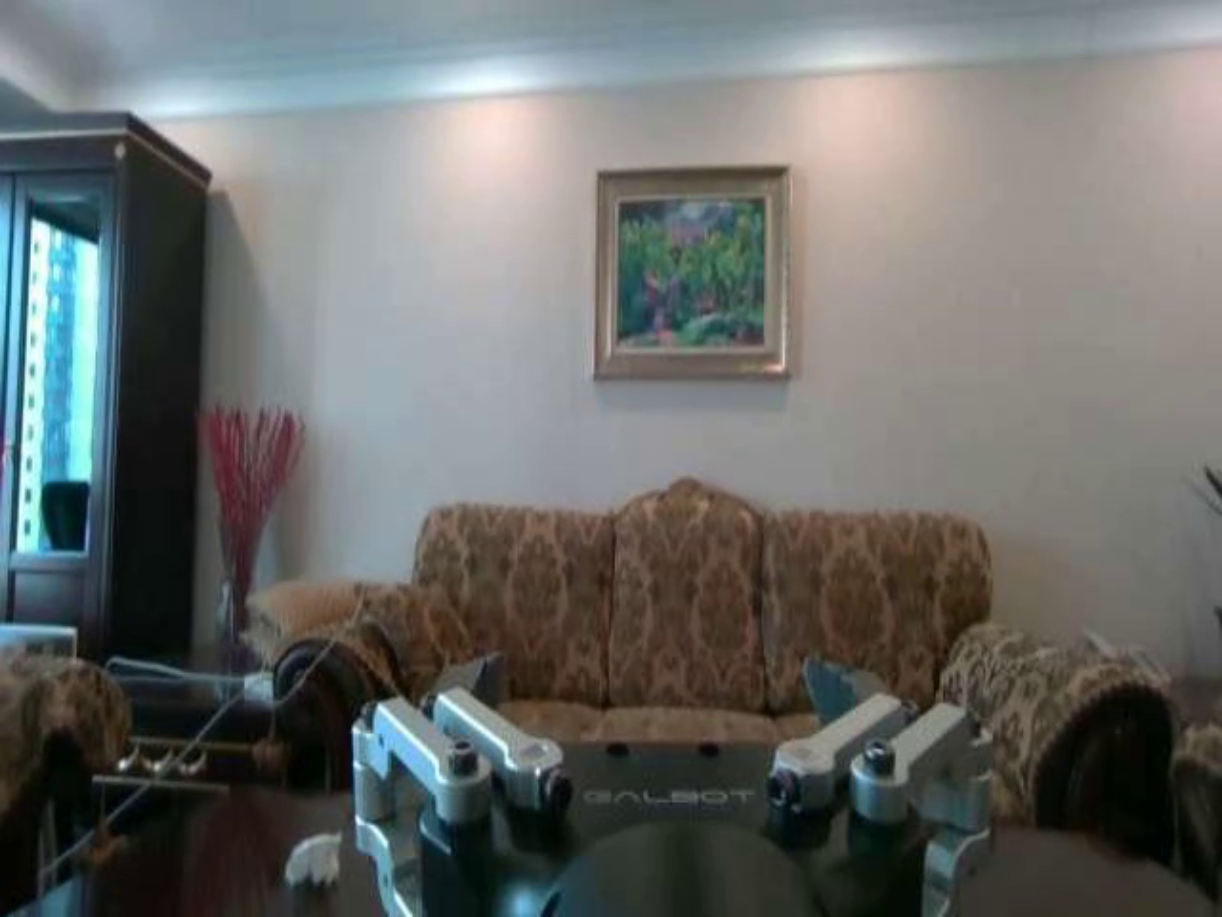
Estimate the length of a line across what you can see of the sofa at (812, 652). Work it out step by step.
Actual size: about 254.2 cm
Edges: (296, 584), (1165, 700)
Apparent size = sqrt((1165 - 296)^2 + (700 - 584)^2) = 877 px
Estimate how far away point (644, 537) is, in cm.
221.0
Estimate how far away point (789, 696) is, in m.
1.99
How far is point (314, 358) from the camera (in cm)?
267.1
